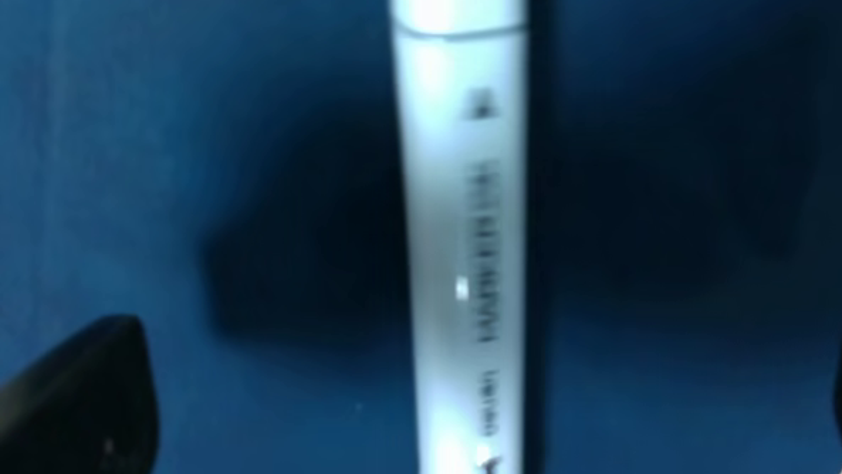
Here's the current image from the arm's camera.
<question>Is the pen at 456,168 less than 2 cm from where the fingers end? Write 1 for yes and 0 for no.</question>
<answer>0</answer>
